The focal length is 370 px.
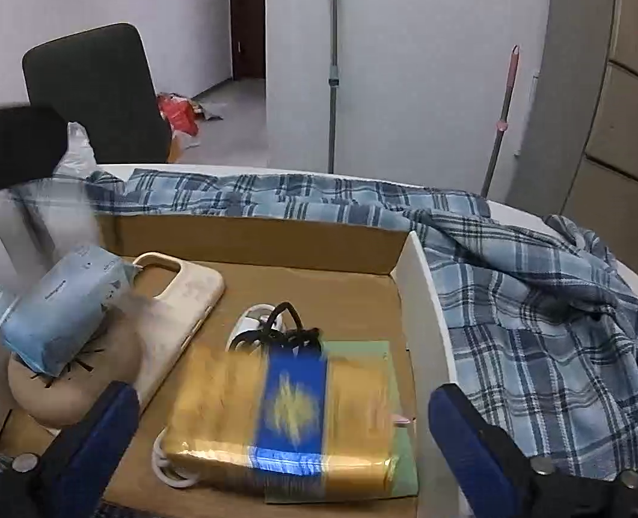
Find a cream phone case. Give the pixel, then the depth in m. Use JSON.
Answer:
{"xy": [180, 301], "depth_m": 0.216}

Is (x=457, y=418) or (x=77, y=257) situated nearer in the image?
(x=457, y=418)

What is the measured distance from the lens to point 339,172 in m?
1.39

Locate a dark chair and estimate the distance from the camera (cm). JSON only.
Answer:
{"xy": [96, 85], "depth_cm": 78.0}

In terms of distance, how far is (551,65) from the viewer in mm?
880

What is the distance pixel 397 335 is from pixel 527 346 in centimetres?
10.0

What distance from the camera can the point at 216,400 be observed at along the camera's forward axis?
0.430ft

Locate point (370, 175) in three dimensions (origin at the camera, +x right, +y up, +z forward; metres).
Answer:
(0.197, 0.318, 1.374)

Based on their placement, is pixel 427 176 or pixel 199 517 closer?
pixel 199 517

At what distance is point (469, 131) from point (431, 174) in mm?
225

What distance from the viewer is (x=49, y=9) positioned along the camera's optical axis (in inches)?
48.07

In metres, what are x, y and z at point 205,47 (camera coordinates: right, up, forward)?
(-1.029, 2.066, 3.032)

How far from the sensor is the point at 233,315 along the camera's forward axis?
22.5 cm

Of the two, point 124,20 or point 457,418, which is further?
point 124,20

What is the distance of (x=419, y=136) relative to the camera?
124.3 centimetres

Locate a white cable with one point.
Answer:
(168, 467)

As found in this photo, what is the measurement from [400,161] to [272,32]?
2.152 feet

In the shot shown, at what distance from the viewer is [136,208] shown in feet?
0.97

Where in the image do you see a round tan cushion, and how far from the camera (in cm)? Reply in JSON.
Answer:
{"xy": [66, 398], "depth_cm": 13.7}

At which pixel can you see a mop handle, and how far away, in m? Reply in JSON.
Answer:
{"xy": [334, 49], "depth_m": 1.104}

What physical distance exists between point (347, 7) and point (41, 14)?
1.58 metres

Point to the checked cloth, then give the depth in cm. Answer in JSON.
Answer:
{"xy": [553, 313], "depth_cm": 24.7}

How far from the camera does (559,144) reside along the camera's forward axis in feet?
2.80
